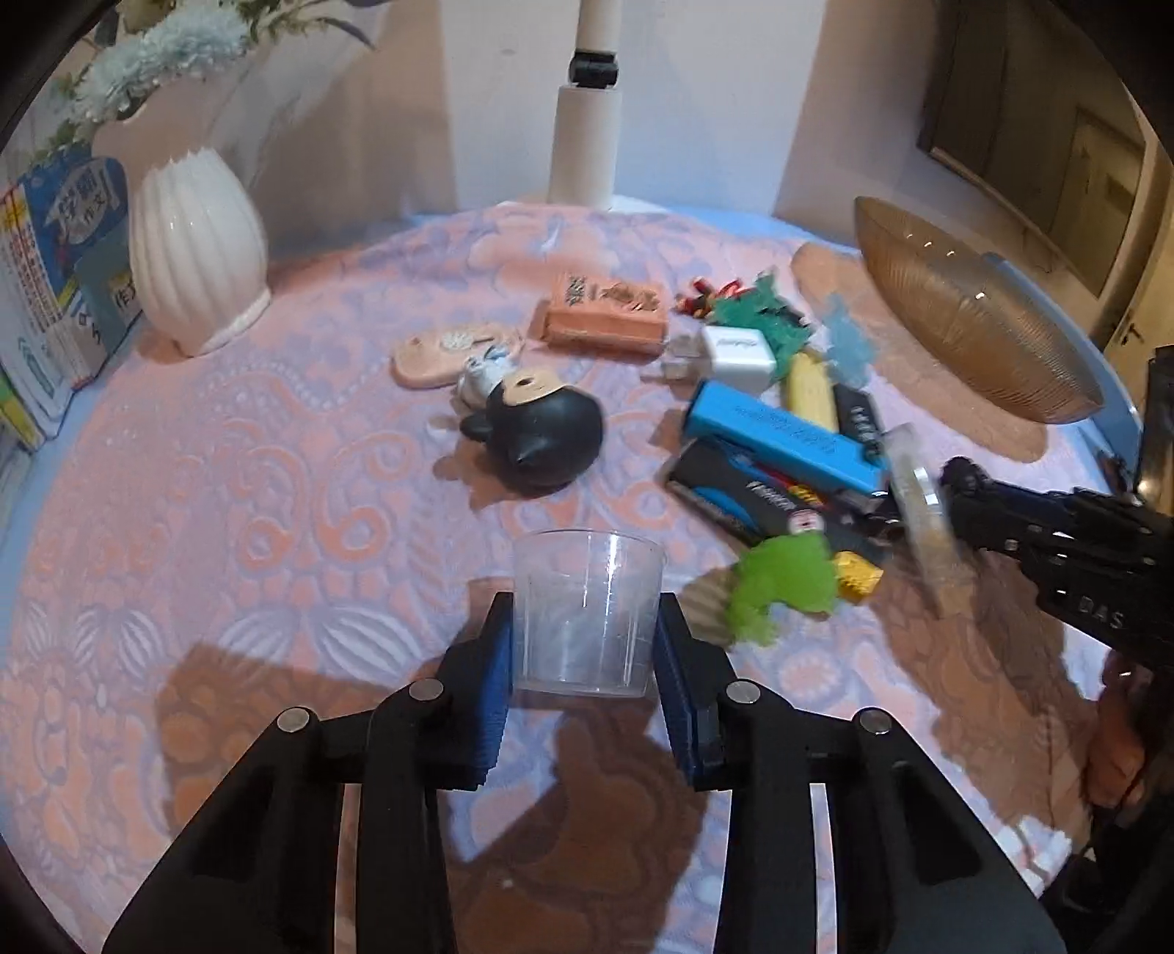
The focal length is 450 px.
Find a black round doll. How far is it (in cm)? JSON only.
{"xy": [544, 434], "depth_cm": 12.9}
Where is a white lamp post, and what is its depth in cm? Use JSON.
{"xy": [588, 125], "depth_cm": 23.3}
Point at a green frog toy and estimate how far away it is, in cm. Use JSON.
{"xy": [786, 580], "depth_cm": 10.3}
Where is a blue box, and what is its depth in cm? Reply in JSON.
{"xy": [786, 437], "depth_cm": 14.8}
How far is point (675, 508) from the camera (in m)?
0.152
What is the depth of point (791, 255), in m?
0.295
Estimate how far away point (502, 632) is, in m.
0.101
